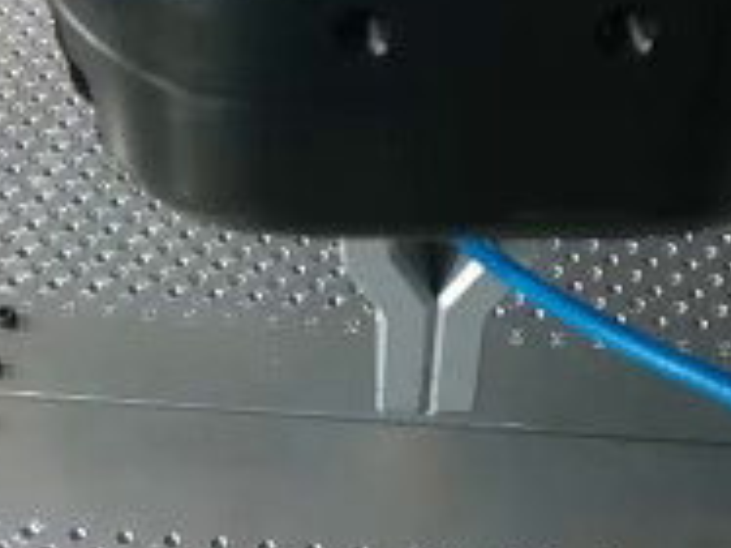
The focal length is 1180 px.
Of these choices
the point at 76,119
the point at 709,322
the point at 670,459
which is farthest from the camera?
the point at 76,119

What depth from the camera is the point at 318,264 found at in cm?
60.4

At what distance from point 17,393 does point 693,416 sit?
1.019 ft

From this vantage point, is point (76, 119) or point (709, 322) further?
point (76, 119)

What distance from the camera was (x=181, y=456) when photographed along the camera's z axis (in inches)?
20.51

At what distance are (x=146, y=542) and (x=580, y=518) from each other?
18.5 centimetres

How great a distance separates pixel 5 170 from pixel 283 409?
22.1cm

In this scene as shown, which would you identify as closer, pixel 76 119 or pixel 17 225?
pixel 17 225

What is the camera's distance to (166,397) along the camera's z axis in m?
0.543

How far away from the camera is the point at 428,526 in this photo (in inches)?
19.77

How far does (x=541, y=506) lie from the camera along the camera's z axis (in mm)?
511

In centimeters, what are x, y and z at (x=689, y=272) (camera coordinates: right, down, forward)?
(16.5, -0.1, 60.9)

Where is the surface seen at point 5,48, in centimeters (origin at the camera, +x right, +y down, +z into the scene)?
(-21.6, -13.4, 71.5)

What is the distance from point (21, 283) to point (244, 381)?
0.128 metres

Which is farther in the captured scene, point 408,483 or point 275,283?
point 275,283

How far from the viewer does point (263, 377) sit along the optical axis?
0.553 m

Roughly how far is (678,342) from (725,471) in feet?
0.245

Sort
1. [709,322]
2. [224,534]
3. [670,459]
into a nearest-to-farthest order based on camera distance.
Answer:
1. [224,534]
2. [670,459]
3. [709,322]

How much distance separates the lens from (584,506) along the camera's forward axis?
1.678 ft

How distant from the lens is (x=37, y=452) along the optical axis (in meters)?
0.519

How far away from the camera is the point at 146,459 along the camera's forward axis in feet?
1.703

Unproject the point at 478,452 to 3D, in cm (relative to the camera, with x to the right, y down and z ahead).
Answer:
(5.1, 8.0, 52.8)

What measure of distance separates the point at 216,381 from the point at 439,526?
126mm
